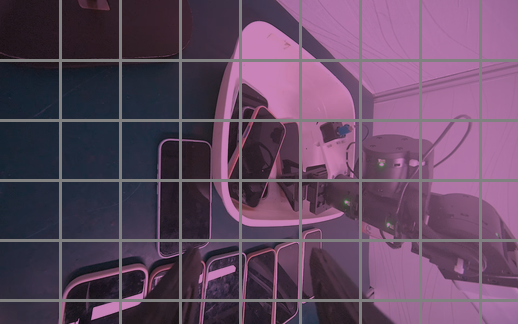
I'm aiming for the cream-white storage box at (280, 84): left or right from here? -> Right
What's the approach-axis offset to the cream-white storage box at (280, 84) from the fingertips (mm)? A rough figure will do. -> 340 millimeters
